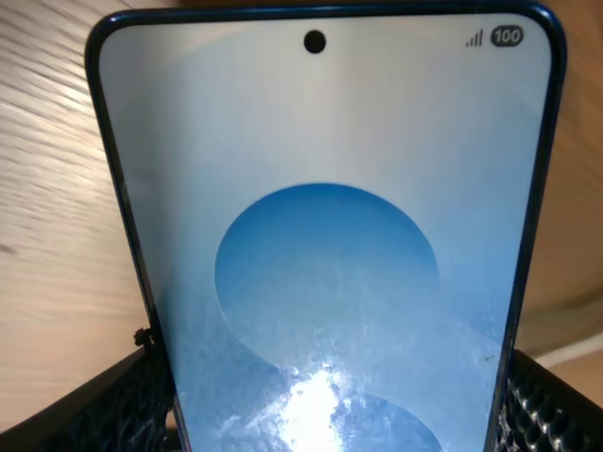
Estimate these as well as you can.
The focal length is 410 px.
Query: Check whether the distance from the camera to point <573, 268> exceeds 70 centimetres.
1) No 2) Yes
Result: 1)
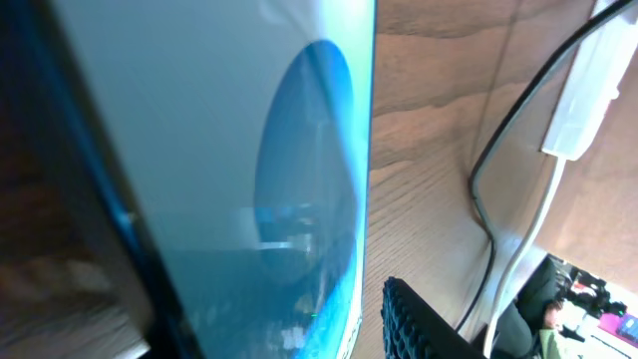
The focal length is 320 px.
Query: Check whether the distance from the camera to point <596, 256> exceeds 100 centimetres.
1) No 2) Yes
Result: 1)
